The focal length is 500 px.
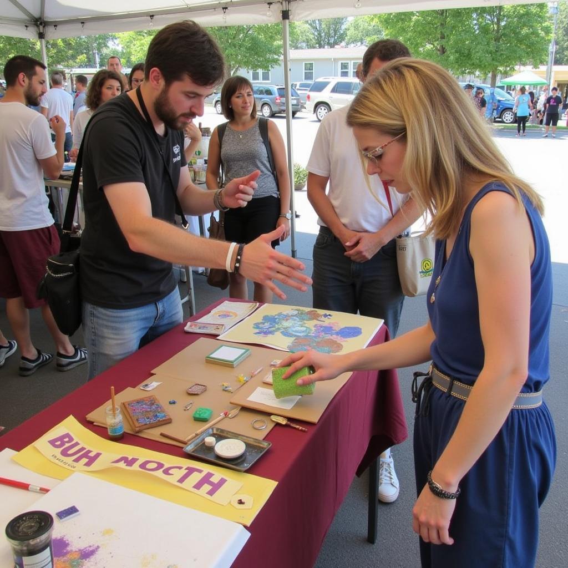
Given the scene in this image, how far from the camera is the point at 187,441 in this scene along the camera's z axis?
1.05m

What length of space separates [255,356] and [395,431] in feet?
1.86

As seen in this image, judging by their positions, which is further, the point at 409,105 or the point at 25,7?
the point at 25,7

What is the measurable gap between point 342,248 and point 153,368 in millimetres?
979

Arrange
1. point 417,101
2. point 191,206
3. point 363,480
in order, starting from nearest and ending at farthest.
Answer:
1. point 417,101
2. point 191,206
3. point 363,480

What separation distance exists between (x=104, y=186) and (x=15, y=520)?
0.88m

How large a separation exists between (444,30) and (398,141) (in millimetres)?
14126

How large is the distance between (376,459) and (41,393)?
79.7 inches

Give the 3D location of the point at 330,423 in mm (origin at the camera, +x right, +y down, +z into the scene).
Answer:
(110, 328, 1184)

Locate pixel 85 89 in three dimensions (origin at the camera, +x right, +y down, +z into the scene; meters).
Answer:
(-3.30, -3.24, 8.37)

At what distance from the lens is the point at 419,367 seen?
10.1 ft

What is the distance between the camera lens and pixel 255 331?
1.63 metres

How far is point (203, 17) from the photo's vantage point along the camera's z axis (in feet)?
14.7

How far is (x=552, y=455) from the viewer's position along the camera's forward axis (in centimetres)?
106

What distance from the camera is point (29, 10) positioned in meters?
5.03

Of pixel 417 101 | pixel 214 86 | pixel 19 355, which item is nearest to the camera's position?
pixel 417 101

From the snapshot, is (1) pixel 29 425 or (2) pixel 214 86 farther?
(2) pixel 214 86

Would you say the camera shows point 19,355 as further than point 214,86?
Yes

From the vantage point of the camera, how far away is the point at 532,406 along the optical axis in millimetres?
1009

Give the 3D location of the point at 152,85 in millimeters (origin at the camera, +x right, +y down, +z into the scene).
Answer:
(-373, -566, 1434)

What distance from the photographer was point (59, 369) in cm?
311

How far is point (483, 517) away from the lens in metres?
1.00

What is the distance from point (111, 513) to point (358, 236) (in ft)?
4.61
